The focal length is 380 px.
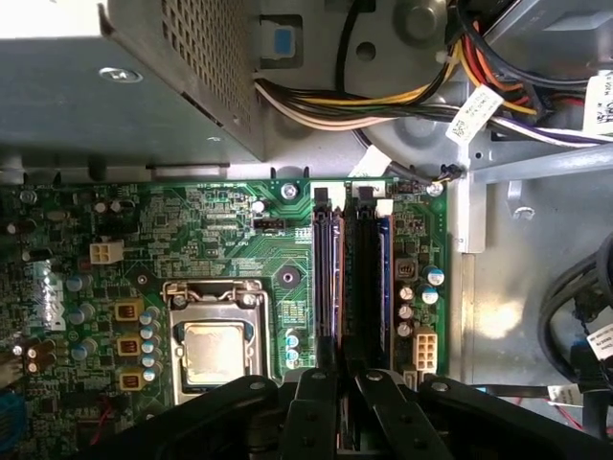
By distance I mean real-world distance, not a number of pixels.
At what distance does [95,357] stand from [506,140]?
239 millimetres

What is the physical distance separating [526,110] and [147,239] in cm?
18.8

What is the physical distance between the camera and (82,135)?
11.1cm

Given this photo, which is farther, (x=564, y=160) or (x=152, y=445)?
(x=564, y=160)

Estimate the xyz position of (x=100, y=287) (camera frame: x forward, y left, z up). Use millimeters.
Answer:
(193, 106, -28)

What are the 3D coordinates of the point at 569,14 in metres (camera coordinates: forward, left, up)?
(0.120, -0.084, 0.070)

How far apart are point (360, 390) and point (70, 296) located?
0.534 feet

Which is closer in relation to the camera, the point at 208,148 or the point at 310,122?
the point at 208,148

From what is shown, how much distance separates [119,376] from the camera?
19.7cm

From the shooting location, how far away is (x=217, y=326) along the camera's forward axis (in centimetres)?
19.0

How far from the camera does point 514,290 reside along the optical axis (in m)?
0.21

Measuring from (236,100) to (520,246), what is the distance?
6.67 inches

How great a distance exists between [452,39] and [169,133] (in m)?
0.12

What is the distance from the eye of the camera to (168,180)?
191 mm

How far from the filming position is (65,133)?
0.351 feet

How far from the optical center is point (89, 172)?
0.19 metres

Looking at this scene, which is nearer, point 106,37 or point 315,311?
point 106,37

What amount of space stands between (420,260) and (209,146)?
0.377ft

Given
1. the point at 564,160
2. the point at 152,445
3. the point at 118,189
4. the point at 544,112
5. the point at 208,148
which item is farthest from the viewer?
the point at 118,189

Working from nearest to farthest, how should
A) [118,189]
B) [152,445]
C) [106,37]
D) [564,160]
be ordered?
[106,37] < [152,445] < [564,160] < [118,189]

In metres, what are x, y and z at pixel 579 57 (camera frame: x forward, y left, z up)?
(0.157, -0.115, 0.074)

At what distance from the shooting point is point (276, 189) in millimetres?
188

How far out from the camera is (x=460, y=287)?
20.4 centimetres
